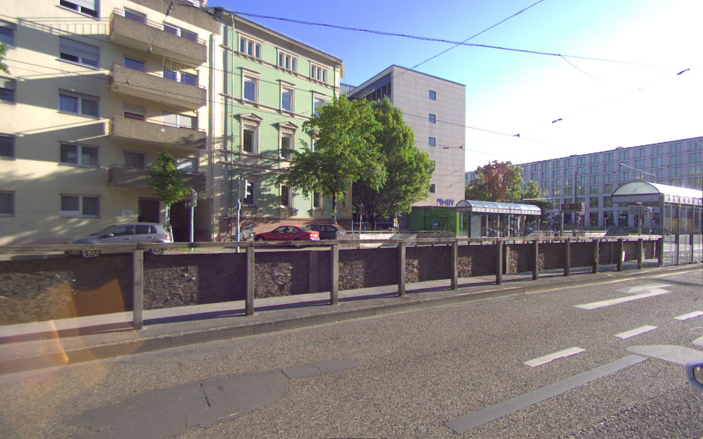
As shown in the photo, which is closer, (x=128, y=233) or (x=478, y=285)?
(x=478, y=285)

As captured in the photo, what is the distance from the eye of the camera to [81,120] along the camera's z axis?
20393 millimetres

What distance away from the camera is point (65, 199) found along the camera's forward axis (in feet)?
66.5

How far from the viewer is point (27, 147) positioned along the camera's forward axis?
1882 cm

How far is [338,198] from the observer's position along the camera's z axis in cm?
3400

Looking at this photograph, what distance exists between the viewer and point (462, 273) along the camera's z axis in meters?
7.84

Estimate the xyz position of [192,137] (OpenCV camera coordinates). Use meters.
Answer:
(-10.44, -5.27, 23.24)

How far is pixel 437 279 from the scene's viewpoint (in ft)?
28.1

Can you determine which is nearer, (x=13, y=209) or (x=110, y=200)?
(x=13, y=209)

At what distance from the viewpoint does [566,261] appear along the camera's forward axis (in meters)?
10.0

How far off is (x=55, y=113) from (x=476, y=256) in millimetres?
23098

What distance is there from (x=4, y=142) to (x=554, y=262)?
93.9 feet

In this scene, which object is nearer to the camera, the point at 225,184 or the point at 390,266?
the point at 390,266

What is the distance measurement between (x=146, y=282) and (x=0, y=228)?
66.4 feet

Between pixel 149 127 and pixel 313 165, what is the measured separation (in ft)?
33.9

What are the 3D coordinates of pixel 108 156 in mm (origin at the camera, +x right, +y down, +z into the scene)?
(-14508, -3705, 21257)

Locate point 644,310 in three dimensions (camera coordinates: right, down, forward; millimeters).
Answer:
(5032, 1473, 6247)

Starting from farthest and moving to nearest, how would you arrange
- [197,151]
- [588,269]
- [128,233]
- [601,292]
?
[197,151], [128,233], [588,269], [601,292]

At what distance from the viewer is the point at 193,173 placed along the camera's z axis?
23.3m

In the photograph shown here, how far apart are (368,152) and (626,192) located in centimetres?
1706

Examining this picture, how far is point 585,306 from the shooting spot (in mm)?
6437

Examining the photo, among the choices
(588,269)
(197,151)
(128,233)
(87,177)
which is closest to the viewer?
(588,269)

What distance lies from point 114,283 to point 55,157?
20.5 metres
